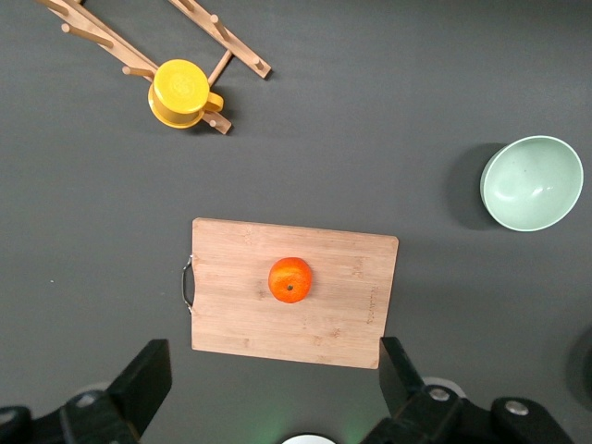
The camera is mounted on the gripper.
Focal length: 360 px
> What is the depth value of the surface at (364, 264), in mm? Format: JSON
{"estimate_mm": 577}
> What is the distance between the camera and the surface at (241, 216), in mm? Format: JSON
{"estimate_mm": 584}
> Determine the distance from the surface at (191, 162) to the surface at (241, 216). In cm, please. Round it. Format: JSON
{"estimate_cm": 12}
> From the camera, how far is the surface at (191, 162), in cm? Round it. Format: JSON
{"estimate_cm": 57}
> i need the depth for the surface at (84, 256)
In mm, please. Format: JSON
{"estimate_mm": 613}
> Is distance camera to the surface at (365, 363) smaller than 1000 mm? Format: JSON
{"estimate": true}
